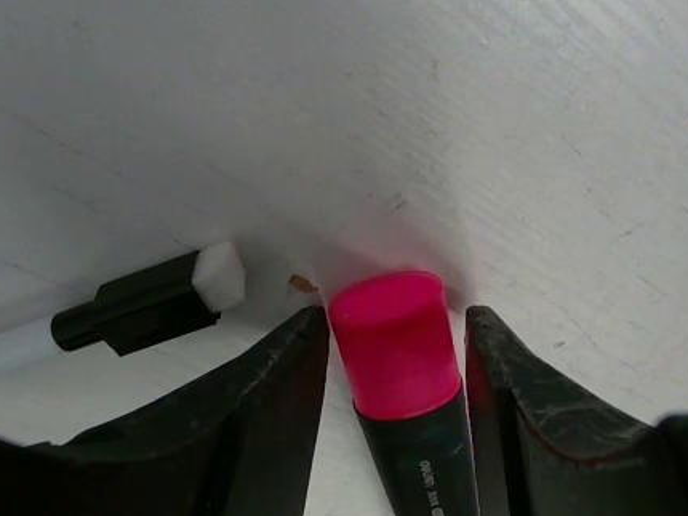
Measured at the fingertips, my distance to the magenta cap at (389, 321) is 0.013 meters.
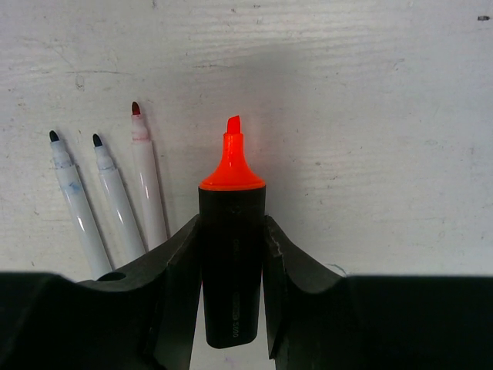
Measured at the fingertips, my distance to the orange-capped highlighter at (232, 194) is 0.030 meters.
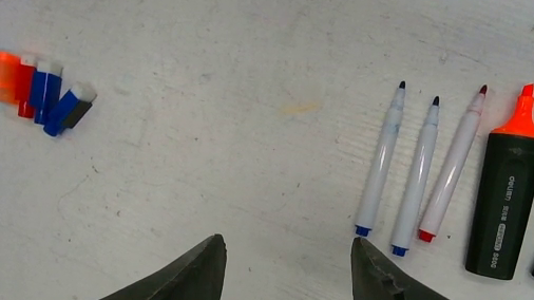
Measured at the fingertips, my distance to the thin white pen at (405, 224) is 0.094 meters.
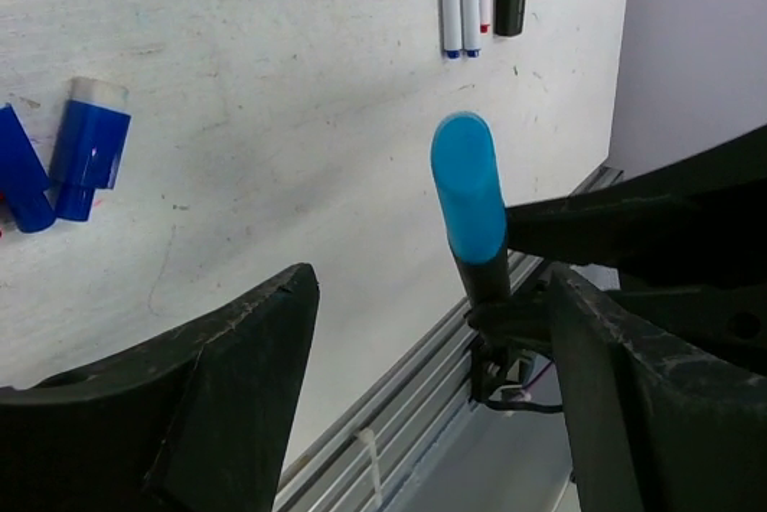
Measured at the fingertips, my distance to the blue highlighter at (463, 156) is 0.035 meters.
